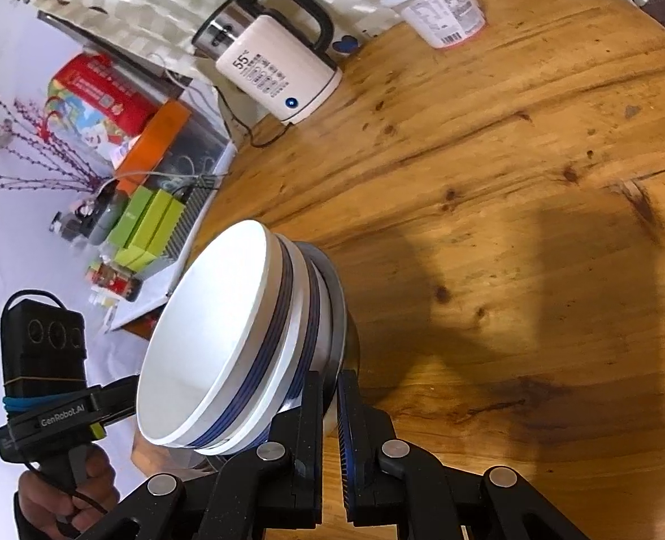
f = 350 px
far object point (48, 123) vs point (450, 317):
point (48, 123)
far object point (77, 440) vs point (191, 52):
point (191, 52)
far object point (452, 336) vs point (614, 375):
point (452, 336)
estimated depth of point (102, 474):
18.3 cm
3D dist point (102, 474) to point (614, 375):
32.5 cm
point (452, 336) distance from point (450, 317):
1.3 cm
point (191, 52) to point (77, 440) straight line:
74.9 cm
